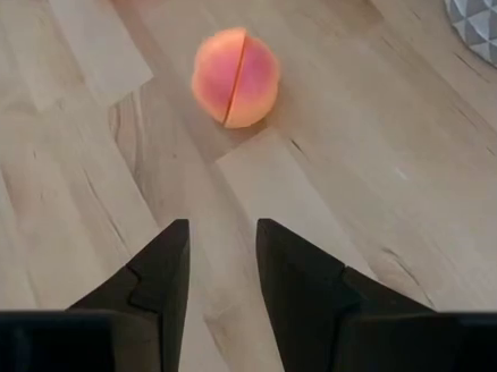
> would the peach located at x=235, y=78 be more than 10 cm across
no
